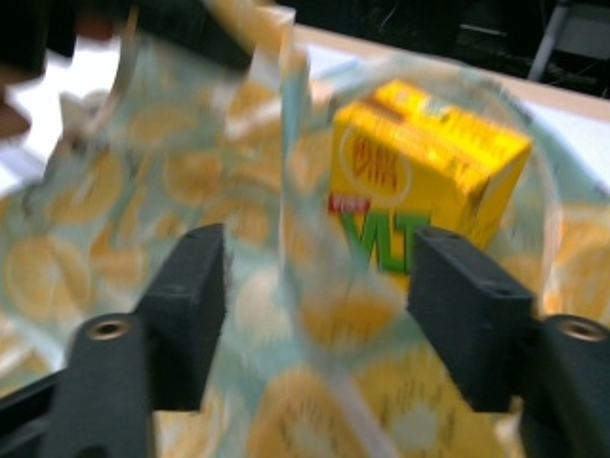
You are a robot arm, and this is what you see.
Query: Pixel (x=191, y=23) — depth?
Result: around 136 mm
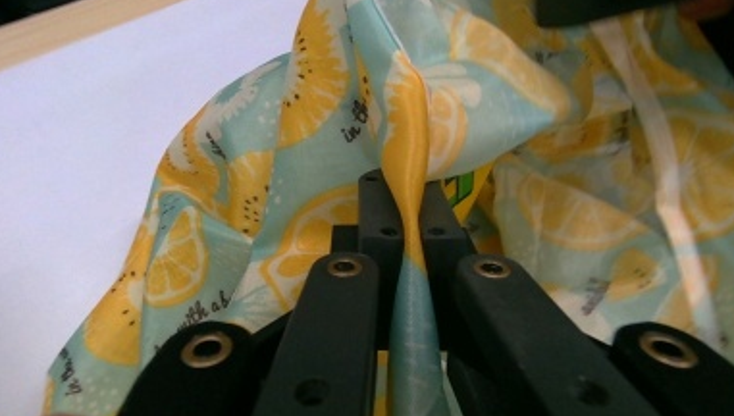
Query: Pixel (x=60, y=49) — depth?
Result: around 293 mm
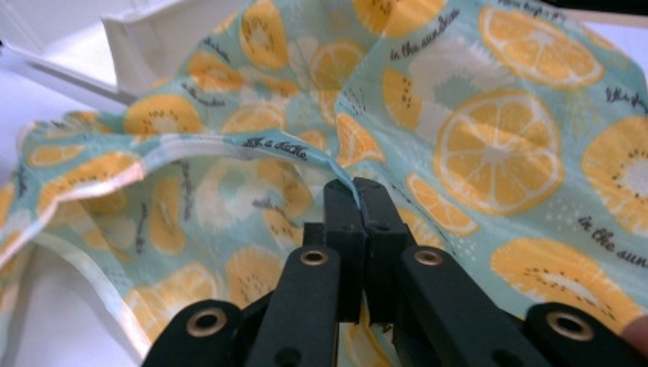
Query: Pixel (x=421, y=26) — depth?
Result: around 158 mm
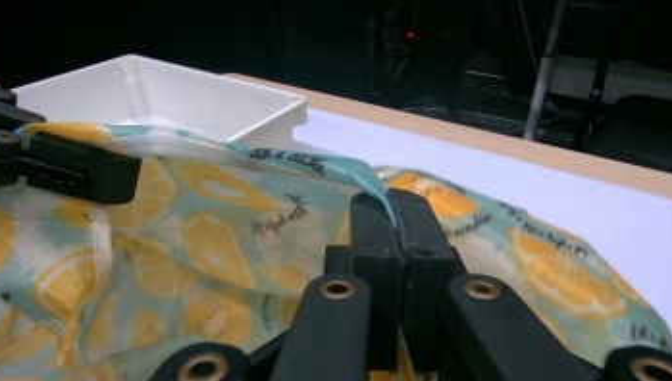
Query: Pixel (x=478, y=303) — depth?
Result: around 66 mm
